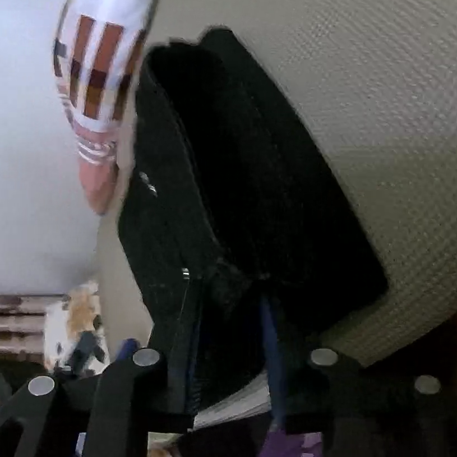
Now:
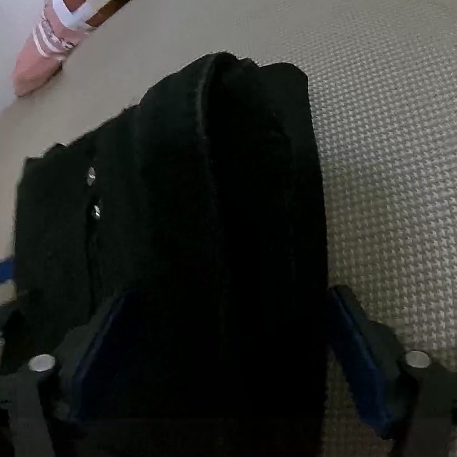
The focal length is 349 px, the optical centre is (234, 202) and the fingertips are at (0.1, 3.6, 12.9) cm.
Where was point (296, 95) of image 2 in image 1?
[232, 47]
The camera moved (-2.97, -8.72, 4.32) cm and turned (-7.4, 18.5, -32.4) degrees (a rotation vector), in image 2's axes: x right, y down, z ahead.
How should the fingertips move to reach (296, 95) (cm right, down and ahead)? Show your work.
In image 1: (232, 47)
Lens distortion: too large to triangulate
Estimated depth ≈ 16.2 cm
Right of the camera ≈ 3.0 cm
Down from the camera ≈ -5.2 cm
Offset = (right, down, depth) - fingertips = (3.0, -5.2, 16.2) - (0.1, 3.6, 12.9) = (2.9, -8.8, 3.3) cm
Is that point where the fingertips would close? no
